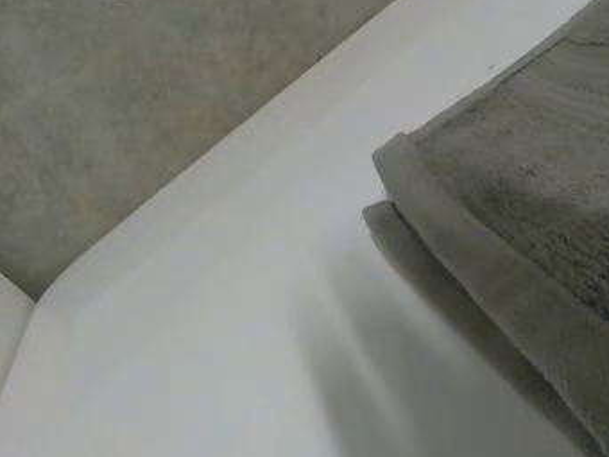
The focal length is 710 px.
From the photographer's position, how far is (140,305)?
45.6 centimetres

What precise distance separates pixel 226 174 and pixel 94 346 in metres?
0.17

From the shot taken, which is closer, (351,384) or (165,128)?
(351,384)

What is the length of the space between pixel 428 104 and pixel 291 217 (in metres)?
0.10

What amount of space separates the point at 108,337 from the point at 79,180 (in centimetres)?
24.3

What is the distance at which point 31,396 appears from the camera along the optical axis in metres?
0.47

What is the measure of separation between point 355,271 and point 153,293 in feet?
0.64

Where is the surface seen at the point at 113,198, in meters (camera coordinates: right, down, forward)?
(-0.170, -0.029, 0.664)

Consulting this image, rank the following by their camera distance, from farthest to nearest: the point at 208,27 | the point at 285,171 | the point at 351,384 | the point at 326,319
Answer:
the point at 208,27 → the point at 285,171 → the point at 326,319 → the point at 351,384

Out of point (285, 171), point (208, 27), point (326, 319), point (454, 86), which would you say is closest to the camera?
point (326, 319)

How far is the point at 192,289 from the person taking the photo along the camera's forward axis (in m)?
0.41

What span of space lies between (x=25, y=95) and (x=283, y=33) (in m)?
0.23

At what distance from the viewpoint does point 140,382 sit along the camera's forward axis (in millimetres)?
370

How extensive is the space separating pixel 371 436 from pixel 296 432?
0.04 metres

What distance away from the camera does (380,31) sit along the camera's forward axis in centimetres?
58.1

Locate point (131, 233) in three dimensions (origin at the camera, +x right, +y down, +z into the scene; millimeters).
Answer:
(-142, 3, 611)

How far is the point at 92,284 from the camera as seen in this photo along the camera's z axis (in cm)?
56.9

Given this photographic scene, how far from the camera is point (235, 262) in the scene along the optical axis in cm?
40.2

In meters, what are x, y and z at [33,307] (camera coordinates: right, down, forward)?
(-0.232, 0.067, 0.651)

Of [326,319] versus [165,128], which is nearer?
[326,319]

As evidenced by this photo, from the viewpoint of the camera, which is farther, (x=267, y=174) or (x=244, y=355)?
(x=267, y=174)

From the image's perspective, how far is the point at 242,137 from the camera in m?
0.62

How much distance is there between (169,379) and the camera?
0.35 metres
